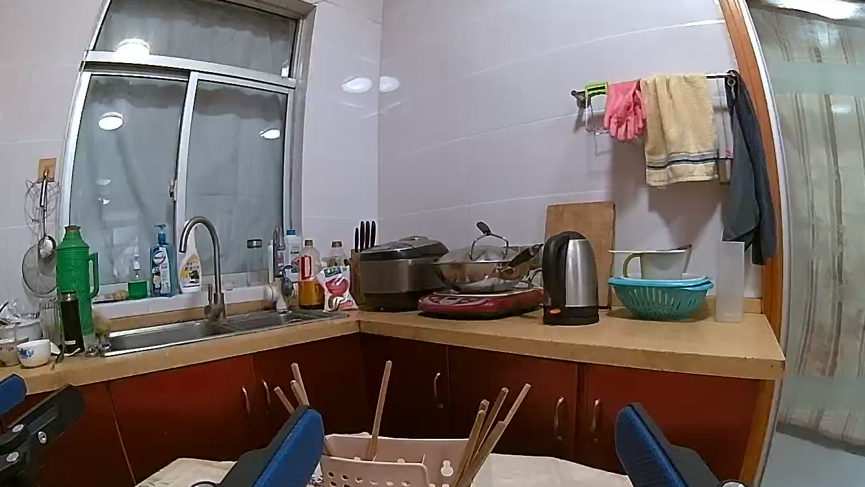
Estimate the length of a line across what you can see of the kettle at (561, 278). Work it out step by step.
Real size: about 14.1 cm
Edge pixels: (542, 279), (596, 277)
Apparent size = sqrt((596 - 542)^2 + (279 - 277)^2) = 54 px
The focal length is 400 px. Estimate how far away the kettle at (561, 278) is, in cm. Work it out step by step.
Depth = focal length * real size / apparent size = 400 * 14.1 / 54 = 104.4 cm
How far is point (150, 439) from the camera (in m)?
0.70
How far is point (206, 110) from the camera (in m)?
1.37
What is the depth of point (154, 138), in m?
1.19
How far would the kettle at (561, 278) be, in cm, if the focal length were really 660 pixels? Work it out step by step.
Depth = focal length * real size / apparent size = 660 * 14.1 / 54 = 172.3 cm
